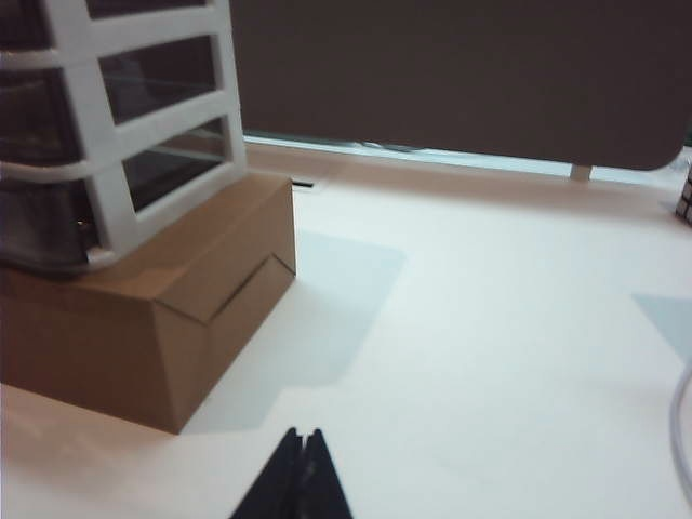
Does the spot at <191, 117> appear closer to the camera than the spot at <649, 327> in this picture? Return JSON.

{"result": true}

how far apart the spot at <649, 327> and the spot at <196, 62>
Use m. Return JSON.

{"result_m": 0.371}

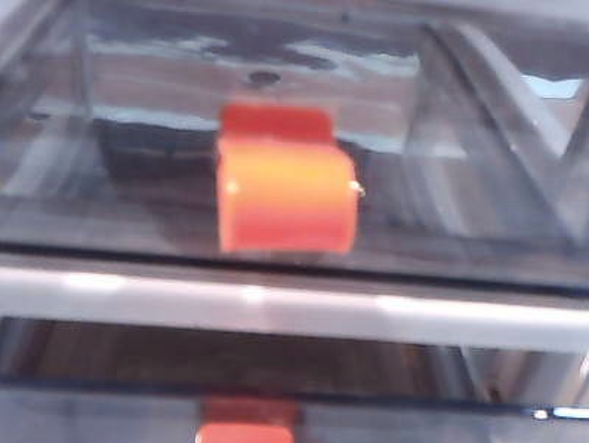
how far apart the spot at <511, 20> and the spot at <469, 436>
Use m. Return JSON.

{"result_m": 0.072}

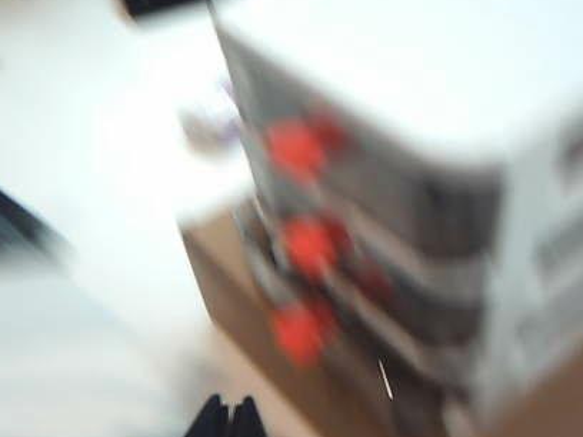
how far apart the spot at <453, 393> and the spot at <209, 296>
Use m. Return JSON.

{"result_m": 0.206}

